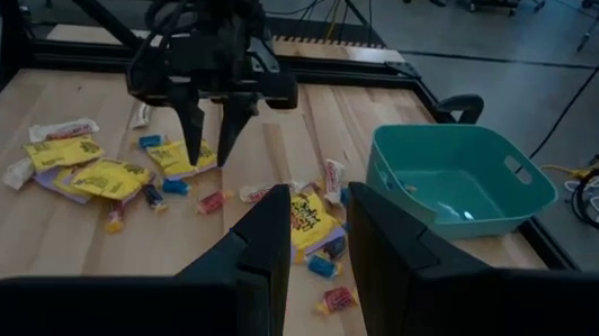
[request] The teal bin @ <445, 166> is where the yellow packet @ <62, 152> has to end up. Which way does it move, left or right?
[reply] right
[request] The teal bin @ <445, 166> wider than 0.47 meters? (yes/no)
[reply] no
